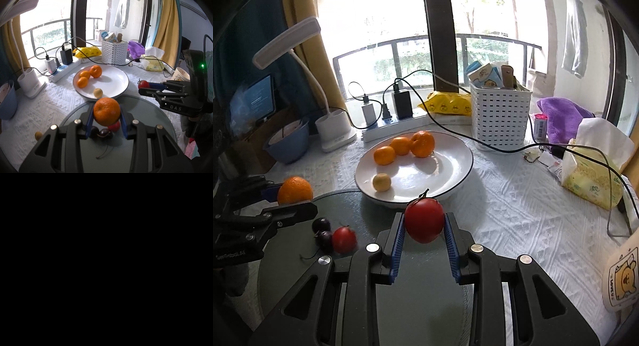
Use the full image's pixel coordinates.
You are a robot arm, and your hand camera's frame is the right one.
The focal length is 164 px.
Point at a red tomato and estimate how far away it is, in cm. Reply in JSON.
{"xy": [424, 220], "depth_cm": 10.7}
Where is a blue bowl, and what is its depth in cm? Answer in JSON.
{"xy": [288, 141], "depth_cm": 29.2}
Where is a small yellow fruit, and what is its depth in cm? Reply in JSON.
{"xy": [381, 181], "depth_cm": 21.1}
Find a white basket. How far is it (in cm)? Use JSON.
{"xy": [500, 117], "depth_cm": 23.5}
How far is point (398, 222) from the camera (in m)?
0.10
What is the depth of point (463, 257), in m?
0.07
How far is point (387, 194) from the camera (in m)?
0.22
